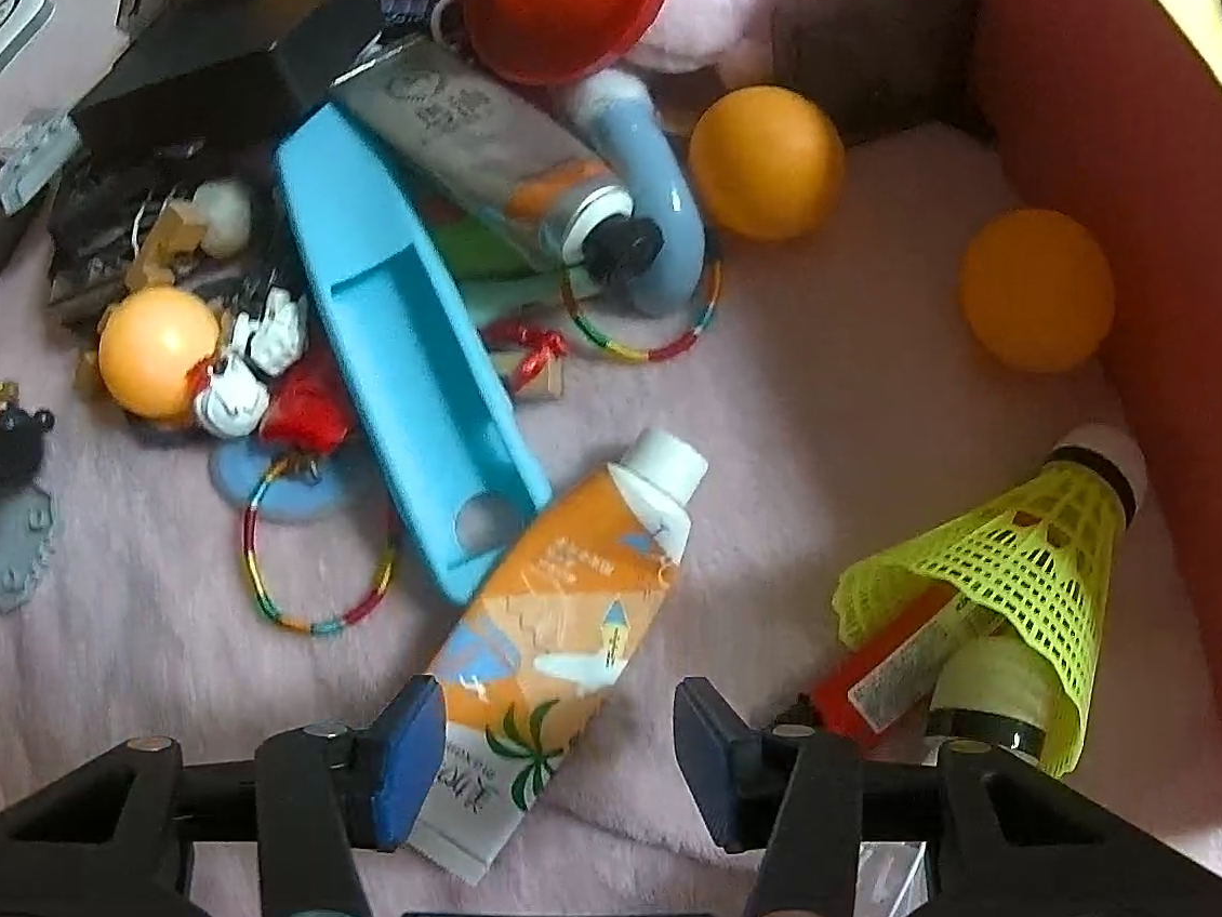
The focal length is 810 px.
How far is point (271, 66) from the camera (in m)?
0.18
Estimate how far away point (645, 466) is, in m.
0.18
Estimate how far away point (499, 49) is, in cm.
19.3
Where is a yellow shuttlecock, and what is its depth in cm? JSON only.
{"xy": [1007, 573], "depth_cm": 12.7}
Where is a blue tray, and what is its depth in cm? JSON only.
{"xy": [401, 357], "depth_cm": 20.0}
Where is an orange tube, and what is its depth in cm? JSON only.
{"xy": [563, 606], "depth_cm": 16.8}
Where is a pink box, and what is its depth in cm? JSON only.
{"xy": [1147, 270], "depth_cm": 14.0}
